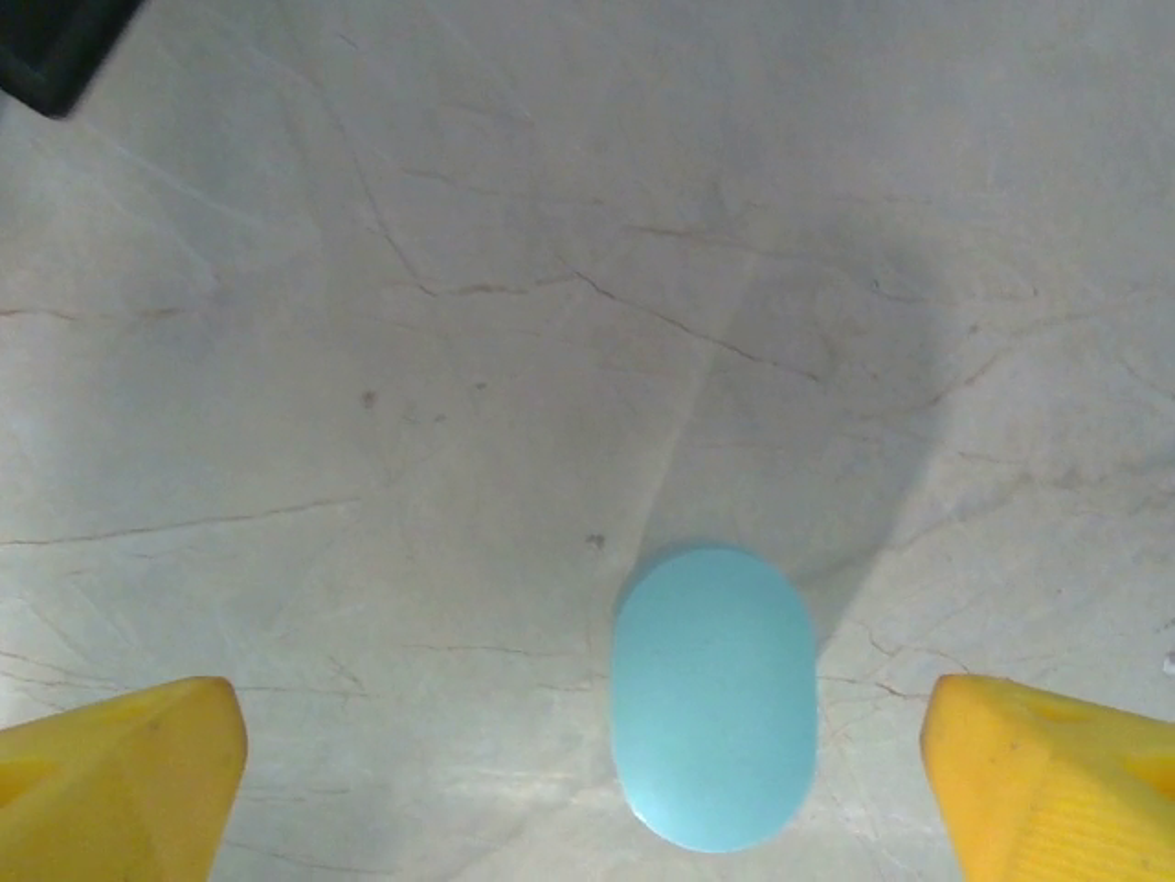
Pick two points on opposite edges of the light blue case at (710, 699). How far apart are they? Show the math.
Physical span ~ 4.0 cm
Opposite edges: (612, 699), (817, 699)
Apparent span = 817 - 612 = 205 px
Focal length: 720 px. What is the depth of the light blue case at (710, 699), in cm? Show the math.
Depth = focal length * physical span / apparent span = 720 * 4.0 / 205 = 14.0 cm
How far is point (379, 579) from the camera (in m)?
0.16
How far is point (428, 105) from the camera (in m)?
0.17
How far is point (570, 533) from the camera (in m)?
0.16
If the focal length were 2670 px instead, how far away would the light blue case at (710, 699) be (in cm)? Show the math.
Depth = focal length * physical span / apparent span = 2670 * 4.0 / 205 = 52.1 cm
